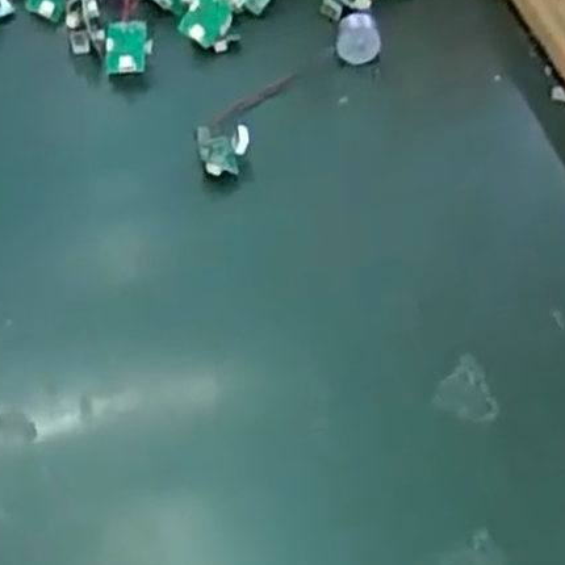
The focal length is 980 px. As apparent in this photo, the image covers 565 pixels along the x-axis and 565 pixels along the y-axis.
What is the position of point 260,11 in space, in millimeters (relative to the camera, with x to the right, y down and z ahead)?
(-12, -154, 553)

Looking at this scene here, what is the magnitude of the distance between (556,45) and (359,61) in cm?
10.2

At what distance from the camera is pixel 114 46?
50.8cm

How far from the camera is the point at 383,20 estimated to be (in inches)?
21.56

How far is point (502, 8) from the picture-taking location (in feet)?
1.851

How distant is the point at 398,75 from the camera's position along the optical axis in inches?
20.71

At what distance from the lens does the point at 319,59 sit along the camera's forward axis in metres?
0.524

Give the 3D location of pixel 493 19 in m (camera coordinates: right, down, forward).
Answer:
(0.120, -0.150, 0.561)

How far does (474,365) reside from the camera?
15.77 inches

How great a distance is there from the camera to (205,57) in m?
0.528

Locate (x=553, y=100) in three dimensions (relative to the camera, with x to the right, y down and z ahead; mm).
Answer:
(140, -95, 514)

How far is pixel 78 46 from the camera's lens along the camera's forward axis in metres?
0.532

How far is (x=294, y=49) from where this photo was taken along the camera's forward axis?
1.747 feet
